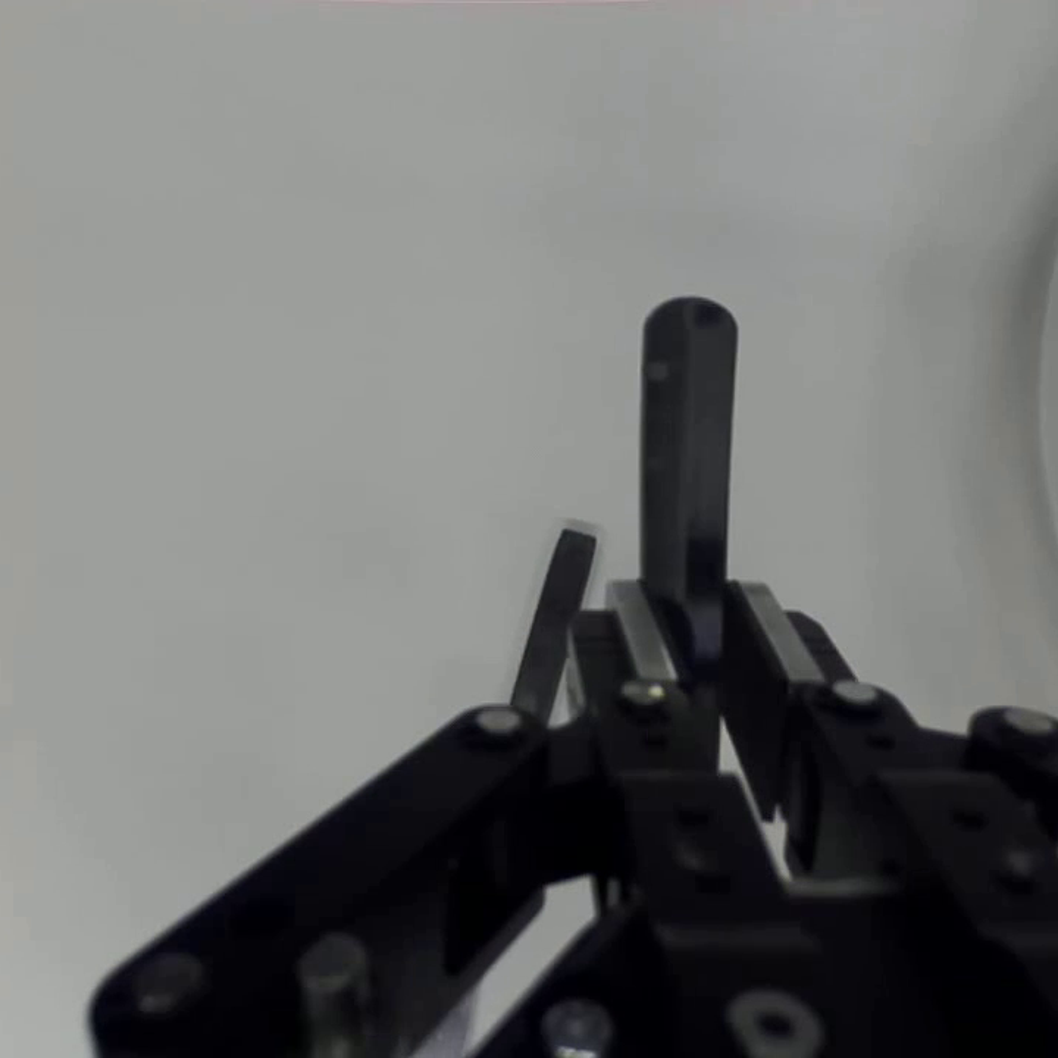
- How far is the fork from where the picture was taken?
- 16.5 cm
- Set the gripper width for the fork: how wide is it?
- 1.5 cm
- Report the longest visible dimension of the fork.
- 5.1 cm
